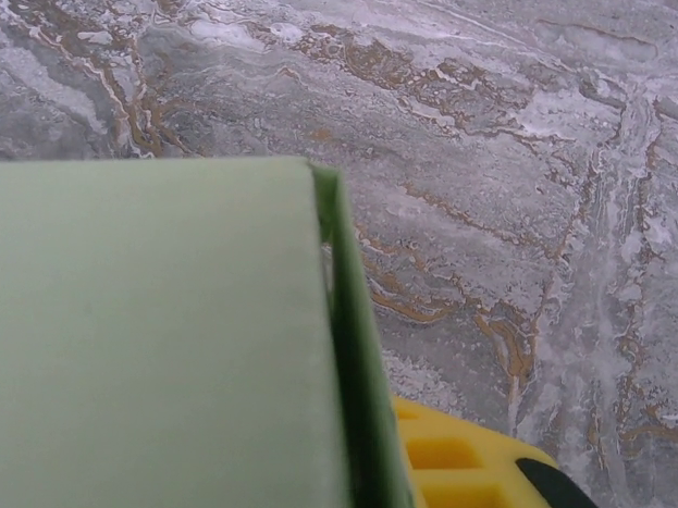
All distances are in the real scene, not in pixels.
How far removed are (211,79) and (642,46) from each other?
0.24 meters

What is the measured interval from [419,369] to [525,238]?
2.98 inches

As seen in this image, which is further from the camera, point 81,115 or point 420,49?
point 420,49

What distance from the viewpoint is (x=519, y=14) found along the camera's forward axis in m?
0.24

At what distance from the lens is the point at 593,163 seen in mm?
204

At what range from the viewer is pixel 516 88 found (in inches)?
8.55

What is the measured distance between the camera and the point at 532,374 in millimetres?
165

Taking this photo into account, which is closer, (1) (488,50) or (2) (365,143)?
(2) (365,143)

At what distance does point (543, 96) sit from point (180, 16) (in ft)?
0.63

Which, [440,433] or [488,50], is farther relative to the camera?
[488,50]

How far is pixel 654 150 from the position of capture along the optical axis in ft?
0.69

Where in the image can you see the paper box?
(153, 342)

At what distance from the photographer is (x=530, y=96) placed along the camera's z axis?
21.6 cm

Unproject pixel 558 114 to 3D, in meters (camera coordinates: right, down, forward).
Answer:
(0.111, -0.070, 0.213)

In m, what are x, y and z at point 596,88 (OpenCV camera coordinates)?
(0.136, -0.087, 0.221)

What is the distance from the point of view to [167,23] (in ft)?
0.70

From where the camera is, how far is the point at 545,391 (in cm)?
16.3

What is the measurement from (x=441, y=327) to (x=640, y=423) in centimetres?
8.4
